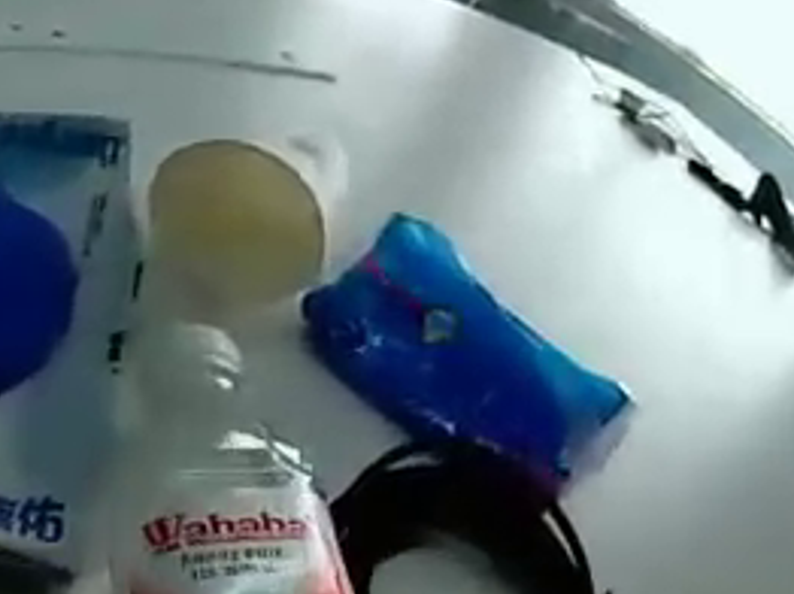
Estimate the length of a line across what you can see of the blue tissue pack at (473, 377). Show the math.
True size ~ 13.2 cm
Endpoints: (346, 268), (580, 470)
Size in pixels = sqrt((580 - 346)**2 + (470 - 268)**2) = 309 px
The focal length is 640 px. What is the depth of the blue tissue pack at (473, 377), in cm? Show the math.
Depth = focal length * true size / size in pixels = 640 * 13.2 / 309 = 27.3 cm
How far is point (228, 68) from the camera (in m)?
0.44
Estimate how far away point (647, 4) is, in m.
2.10
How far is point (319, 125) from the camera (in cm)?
42.1
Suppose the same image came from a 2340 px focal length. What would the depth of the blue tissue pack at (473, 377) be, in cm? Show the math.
Depth = focal length * true size / size in pixels = 2340 * 13.2 / 309 = 100.0 cm
